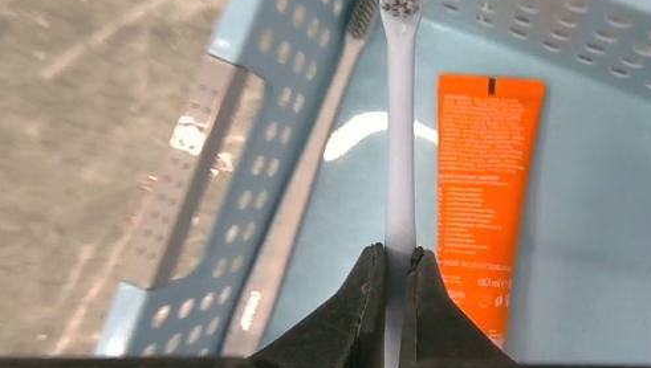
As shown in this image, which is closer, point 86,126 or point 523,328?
point 523,328

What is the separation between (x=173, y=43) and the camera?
289 millimetres

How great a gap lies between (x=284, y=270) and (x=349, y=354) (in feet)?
0.627

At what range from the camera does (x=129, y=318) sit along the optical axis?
20.0 cm

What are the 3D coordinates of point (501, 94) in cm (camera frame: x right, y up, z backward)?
(7.6, 3.9, -24.0)

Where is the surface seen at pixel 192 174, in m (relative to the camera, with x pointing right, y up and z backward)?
(-0.042, 0.003, -0.195)

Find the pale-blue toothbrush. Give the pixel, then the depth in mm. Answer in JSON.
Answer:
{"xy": [399, 86], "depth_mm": 139}

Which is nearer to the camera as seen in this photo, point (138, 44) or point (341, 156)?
point (341, 156)

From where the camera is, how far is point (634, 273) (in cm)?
23.4

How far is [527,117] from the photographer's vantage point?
0.769ft

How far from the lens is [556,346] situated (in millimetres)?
242

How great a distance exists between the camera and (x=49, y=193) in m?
0.303

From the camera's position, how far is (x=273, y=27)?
0.668 ft

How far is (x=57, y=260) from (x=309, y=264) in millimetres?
125

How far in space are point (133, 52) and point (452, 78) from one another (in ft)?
0.505

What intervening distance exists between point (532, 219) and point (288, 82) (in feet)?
0.393

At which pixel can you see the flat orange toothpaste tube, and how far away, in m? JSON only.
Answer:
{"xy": [487, 192], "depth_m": 0.231}

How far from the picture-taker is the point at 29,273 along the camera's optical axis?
0.306 metres

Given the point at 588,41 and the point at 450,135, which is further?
the point at 450,135
